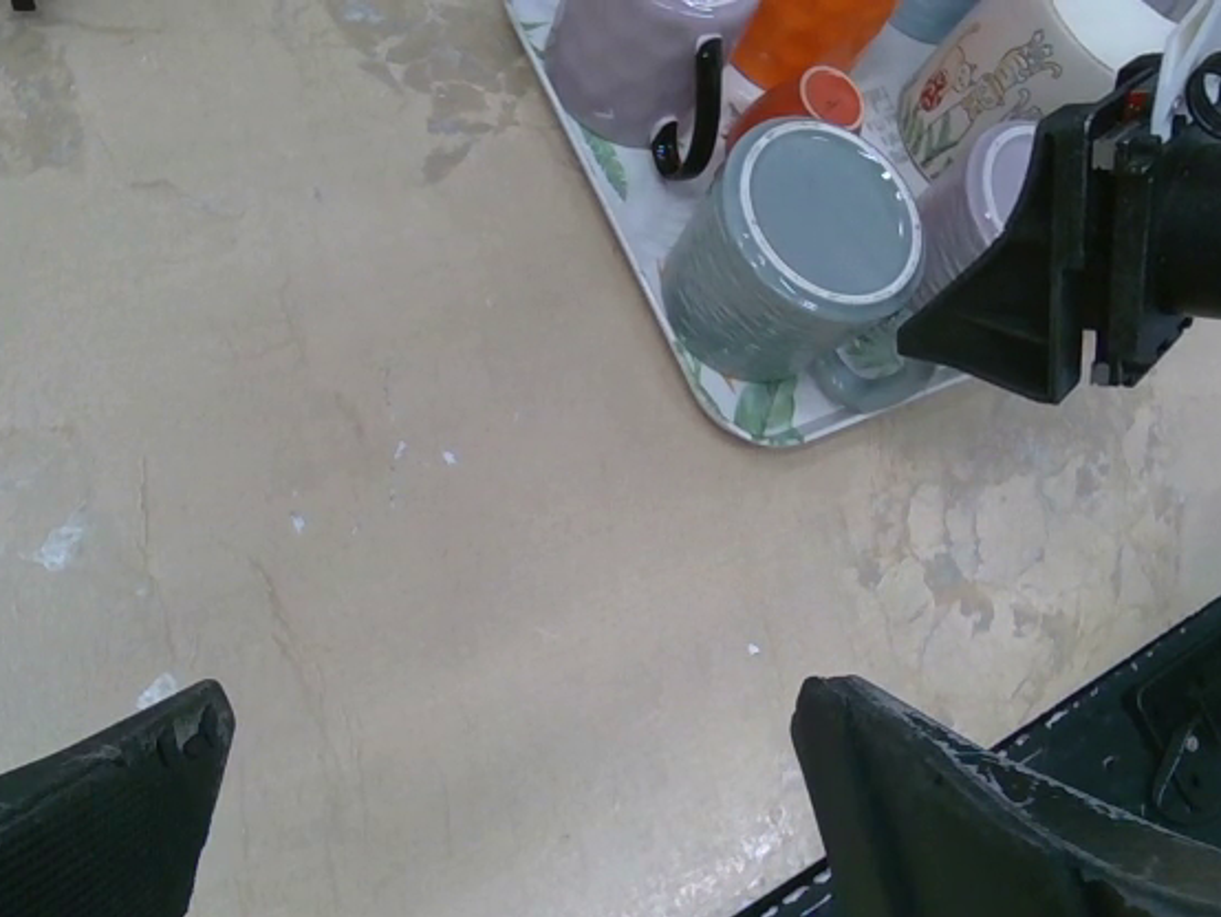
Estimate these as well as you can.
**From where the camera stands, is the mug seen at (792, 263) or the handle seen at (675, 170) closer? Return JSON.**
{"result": "mug"}

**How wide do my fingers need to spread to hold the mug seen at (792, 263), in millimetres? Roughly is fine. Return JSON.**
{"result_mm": 94}

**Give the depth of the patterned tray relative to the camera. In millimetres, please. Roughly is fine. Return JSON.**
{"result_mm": 478}

